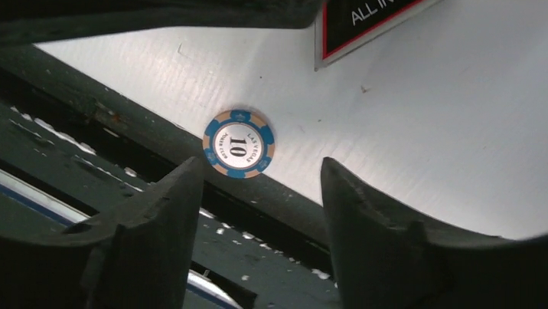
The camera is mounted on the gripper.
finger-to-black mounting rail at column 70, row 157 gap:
13 cm
